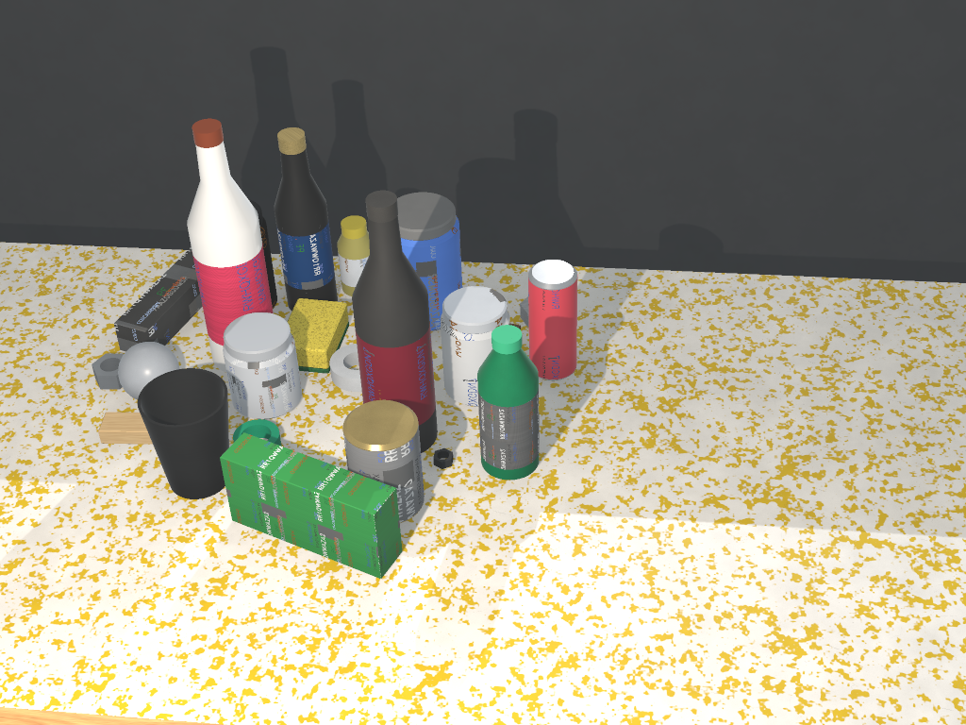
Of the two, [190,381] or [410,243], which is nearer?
[190,381]

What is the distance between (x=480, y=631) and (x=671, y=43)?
901 mm

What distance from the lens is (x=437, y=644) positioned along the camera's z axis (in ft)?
4.564

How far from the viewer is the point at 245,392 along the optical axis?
1612 millimetres

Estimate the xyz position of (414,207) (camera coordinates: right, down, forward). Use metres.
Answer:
(-0.077, -0.175, 1.693)

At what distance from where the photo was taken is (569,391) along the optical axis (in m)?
1.661

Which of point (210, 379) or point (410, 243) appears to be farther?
point (410, 243)

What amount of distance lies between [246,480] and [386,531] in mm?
150

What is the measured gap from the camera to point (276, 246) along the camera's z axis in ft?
7.359

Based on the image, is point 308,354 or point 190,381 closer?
point 190,381

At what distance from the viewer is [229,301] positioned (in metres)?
1.634

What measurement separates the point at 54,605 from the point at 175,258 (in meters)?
0.570

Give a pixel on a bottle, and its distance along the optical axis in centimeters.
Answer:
(224, 242), 158.5 centimeters

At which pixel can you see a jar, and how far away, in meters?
(261,365), 1.588 meters

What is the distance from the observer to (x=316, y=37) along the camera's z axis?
2011mm

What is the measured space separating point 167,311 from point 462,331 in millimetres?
376

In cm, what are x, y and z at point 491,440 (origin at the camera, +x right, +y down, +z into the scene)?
(0.8, 7.9, 152.9)

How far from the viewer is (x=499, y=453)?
1.534 meters

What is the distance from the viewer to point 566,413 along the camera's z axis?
163.2 centimetres
